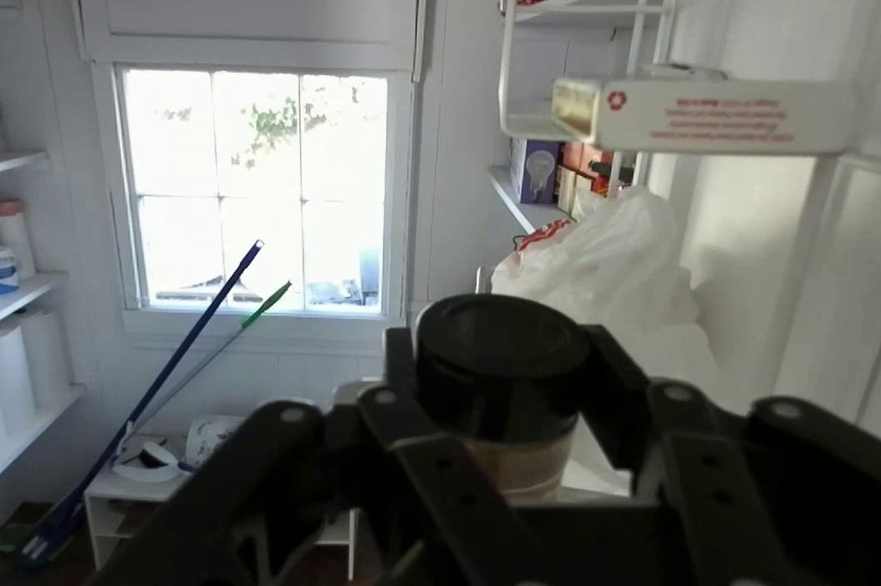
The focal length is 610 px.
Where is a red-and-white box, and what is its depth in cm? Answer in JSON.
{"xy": [653, 115], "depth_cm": 16.0}
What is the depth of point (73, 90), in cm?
156.6
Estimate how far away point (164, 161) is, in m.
1.643
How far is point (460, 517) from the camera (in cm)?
8.3
